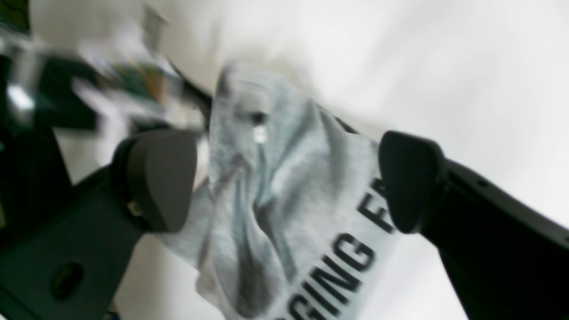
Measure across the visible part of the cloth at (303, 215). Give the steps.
Real size ~ 19.6 cm
Opposite edges: (208, 180), (391, 249)
Size in the image = sqrt((391 - 208)**2 + (249 - 180)**2) = 196 px
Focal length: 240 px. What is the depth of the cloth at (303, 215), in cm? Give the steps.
Depth = focal length * real size / size in the image = 240 * 19.6 / 196 = 24.0 cm
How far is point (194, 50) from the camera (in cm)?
30.0
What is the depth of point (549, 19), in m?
0.252
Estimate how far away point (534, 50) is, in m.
0.249
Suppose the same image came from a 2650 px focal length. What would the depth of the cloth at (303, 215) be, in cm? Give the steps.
Depth = focal length * real size / size in the image = 2650 * 19.6 / 196 = 265.0 cm
